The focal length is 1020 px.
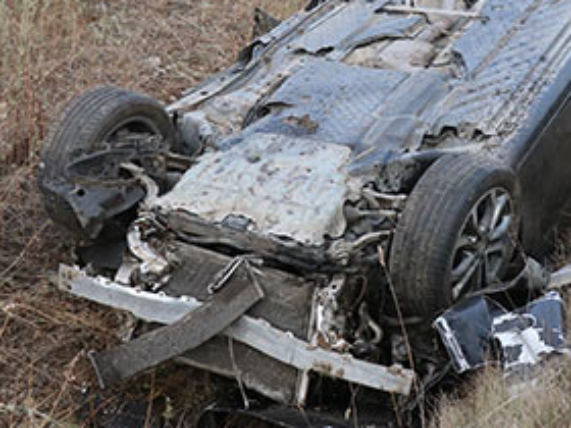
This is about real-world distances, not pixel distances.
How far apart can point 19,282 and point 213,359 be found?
144cm

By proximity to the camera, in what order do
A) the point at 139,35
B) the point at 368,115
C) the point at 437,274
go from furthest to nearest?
the point at 139,35
the point at 368,115
the point at 437,274

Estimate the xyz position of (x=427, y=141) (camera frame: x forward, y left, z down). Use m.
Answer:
(4.24, -0.59, -0.30)

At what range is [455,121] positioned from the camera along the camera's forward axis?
14.1ft

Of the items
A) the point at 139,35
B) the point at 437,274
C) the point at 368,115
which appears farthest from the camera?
the point at 139,35

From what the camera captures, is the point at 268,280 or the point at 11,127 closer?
the point at 268,280

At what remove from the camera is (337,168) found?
4026mm

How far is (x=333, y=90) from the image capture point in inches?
182

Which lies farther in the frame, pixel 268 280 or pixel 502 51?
pixel 502 51

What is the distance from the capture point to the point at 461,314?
3.70 meters

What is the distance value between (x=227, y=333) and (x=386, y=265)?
24.4 inches

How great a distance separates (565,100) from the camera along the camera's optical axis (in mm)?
4608

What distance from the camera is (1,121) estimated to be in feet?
17.6

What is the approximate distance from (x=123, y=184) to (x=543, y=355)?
6.00 ft

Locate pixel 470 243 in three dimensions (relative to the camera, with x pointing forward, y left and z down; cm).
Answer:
(380, -69, 11)

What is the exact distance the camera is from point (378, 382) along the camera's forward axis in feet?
11.6

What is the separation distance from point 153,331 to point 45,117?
2.23 metres

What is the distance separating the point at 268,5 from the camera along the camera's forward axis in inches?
293

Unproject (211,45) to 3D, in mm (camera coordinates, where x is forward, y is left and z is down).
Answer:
(6944, 498, -1137)

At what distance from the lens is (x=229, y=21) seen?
7213mm

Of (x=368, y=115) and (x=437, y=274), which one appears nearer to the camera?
(x=437, y=274)

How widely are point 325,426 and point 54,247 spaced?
198cm

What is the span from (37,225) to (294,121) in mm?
1491
